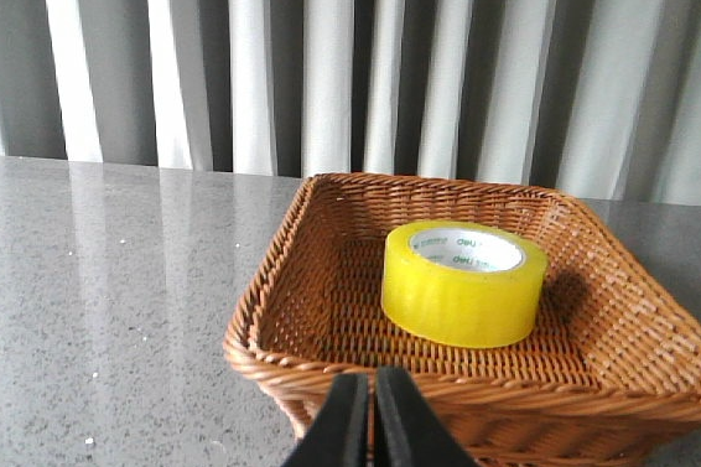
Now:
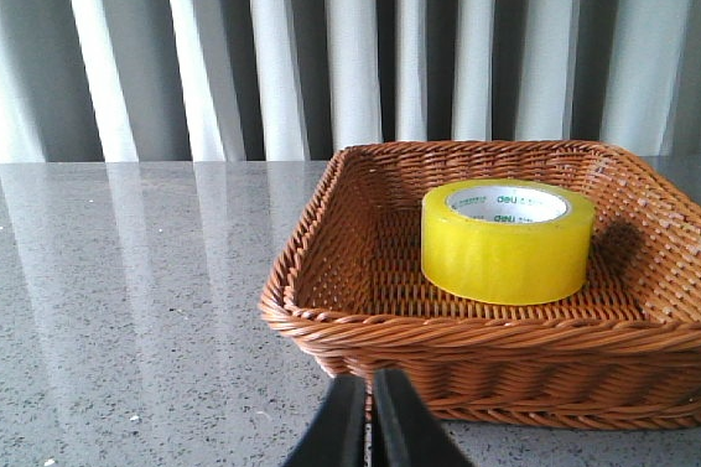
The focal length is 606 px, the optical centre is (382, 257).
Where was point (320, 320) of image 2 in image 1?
[282, 365]
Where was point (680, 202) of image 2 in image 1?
[625, 262]
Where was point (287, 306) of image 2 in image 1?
[251, 348]
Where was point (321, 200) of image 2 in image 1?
[288, 232]
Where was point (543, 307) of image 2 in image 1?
[493, 351]
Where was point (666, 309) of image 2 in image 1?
[606, 362]
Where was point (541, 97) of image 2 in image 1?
[506, 135]
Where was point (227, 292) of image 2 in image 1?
[187, 314]
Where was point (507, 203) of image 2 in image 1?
[466, 246]
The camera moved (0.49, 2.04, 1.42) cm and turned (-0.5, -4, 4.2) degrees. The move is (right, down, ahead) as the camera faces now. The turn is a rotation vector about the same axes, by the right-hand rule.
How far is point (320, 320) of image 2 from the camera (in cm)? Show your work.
Match in image 1: (282, 365)
Lens distortion: small
Corrected for the turn = (282, 365) rotated by (0.5, 4, -4.2) degrees = (333, 364)
Shift in y = 364 - 320 = 44 px
Pixels from centre = 364 - 257 = 107 px
Depth = (focal length × move down - pixels from centre × move ahead) / shift = (606 × 2.04 - 107 × 1.42) / 44 = (1236.24 - 151.94) / 44 = 1084.3 / 44 = 24.6 cm
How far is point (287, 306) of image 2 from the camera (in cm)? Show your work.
Match in image 1: (251, 348)
Lens distortion: small
Corrected for the turn = (251, 348) rotated by (0.5, 4, -4.2) degrees = (301, 349)
Shift in y = 349 - 306 = 43 px
Pixels from centre = 349 - 257 = 92 px
Depth = (focal length × move down - pixels from centre × move ahead) / shift = (606 × 2.04 - 92 × 1.42) / 43 = (1236.24 - 130.64) / 43 = 1105.6 / 43 = 25.7 cm
